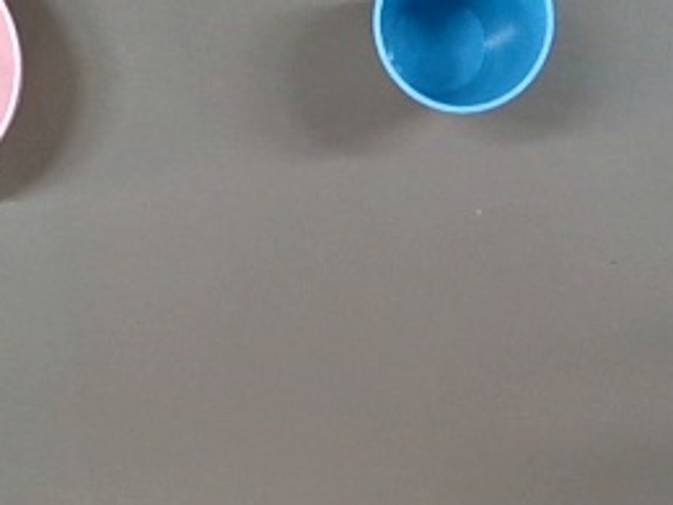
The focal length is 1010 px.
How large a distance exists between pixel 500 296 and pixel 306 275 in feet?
0.37

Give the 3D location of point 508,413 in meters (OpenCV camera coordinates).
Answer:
(0.102, 0.096, 0.592)

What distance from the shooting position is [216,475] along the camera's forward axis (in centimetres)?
59.3

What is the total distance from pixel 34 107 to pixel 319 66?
6.42 inches

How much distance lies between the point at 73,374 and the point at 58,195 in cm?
10.5

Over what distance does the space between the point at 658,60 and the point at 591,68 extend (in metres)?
0.04

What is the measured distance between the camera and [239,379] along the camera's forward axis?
588 mm

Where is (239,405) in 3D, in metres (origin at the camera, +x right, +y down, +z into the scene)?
(-0.057, 0.090, 0.589)

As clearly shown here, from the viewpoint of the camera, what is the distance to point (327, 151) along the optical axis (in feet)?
1.89

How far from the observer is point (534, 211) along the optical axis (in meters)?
0.58

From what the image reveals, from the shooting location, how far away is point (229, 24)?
0.57m

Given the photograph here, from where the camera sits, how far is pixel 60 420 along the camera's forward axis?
23.17 inches

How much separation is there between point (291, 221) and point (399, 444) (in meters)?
0.15

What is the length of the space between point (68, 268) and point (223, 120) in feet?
0.41

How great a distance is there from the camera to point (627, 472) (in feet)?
1.96

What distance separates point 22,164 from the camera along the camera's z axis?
574 millimetres

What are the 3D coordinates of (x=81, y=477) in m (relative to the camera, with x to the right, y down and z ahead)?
(-0.152, 0.134, 0.592)

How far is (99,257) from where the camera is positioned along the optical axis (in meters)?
0.58
